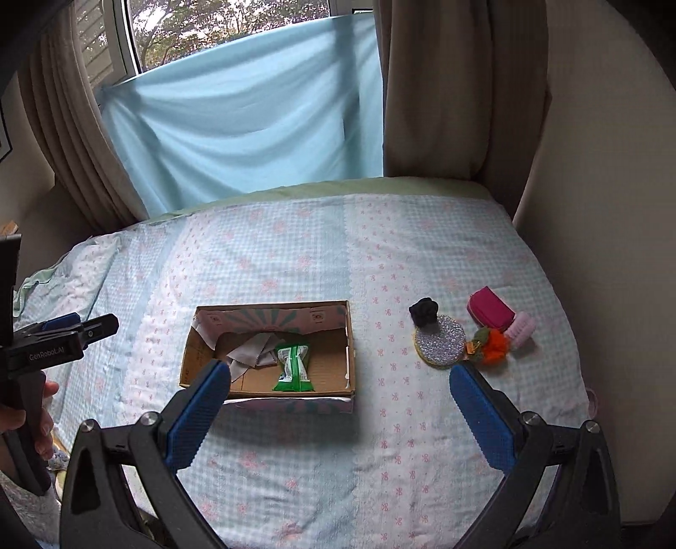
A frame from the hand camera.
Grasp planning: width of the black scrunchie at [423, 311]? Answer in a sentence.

I'd put it at 2.2 inches.

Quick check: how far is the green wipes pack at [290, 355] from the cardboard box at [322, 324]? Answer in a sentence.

The distance is about 3.5 inches.

